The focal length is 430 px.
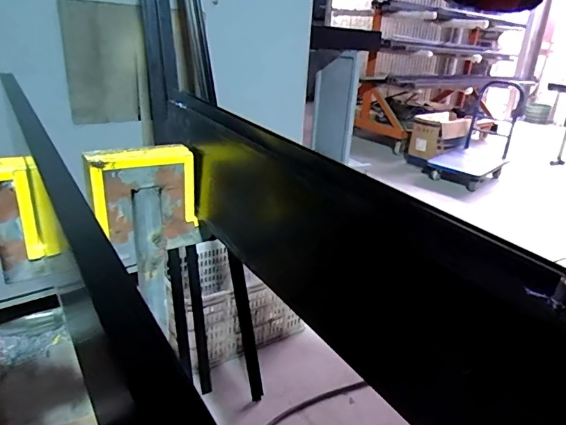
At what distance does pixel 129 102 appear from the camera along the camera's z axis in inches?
57.69

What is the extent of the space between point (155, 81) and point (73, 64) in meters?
0.252

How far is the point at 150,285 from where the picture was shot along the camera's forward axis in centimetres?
66.2

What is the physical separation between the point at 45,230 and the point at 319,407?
1.072 metres

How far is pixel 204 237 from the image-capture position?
0.644 meters

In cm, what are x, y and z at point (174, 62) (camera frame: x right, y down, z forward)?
(-33.2, -46.3, 137.2)

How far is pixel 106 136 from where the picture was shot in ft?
4.887

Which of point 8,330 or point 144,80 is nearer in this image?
point 144,80

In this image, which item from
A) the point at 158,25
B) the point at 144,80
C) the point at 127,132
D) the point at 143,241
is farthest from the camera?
the point at 127,132

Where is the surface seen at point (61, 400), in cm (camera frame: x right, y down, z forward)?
(-64.7, 55.4, 133.6)

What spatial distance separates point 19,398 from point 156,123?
892 millimetres

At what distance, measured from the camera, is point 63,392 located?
1.366m

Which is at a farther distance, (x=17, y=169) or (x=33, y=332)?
(x=33, y=332)

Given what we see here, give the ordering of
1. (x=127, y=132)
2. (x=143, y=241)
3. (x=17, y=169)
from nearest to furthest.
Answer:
(x=17, y=169) < (x=143, y=241) < (x=127, y=132)

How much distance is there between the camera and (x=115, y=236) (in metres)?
0.572

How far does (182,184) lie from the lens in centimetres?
58.6

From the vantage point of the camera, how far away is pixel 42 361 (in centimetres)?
148.7

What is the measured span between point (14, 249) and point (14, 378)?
43.60 inches

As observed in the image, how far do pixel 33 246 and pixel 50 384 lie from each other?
41.93 inches

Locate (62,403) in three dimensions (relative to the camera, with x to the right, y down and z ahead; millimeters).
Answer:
(-641, 559, 1328)

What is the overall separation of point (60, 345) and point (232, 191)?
127.9 cm

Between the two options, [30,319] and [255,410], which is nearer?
[255,410]

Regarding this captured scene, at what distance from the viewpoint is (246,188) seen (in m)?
0.607
